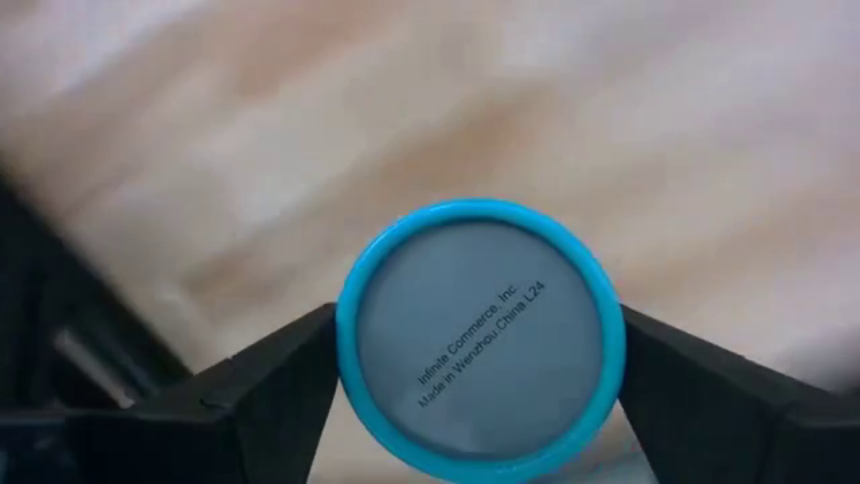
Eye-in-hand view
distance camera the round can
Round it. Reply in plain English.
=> Around 10 centimetres.
